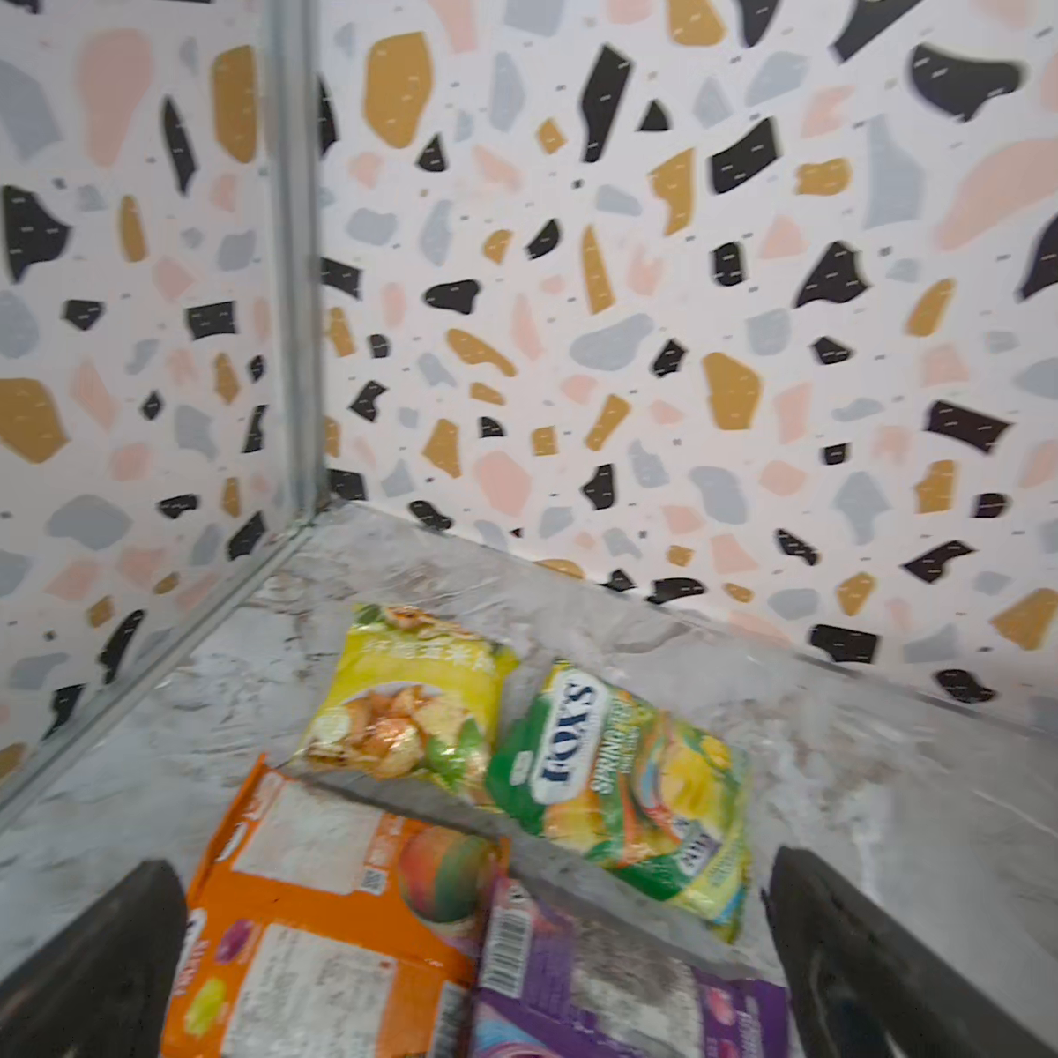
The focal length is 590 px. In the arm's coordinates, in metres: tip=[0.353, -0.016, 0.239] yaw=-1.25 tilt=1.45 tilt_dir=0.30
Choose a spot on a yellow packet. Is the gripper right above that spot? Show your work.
Yellow packet: pixel (408, 706)
Going straight down, the gripper lands: below the picture
Gap right in the picture ≈ -0.015 m
Gap up in the picture ≈ 0.192 m
Picture right, in the arm's axes = (cos(yaw), sin(yaw)) = (cos(-1.25), sin(-1.25)) = (0.315, -0.949)
Picture up, in the arm's axes = (-sin(yaw), cos(yaw)) = (0.949, 0.315)
Move = gap right × picture right + gap up × picture up = -0.015 × (0.315, -0.949) + 0.192 × (0.949, 0.315) = (0.177, 0.075) m
New position = tip + move = (0.353, -0.016) + (0.177, 0.075) = (0.530, 0.059) m
Distance to move = √(0.177² + 0.075²) = 0.192 m
Lined up (within 0.02 m)? 0.192 ≥ 0.02, so no
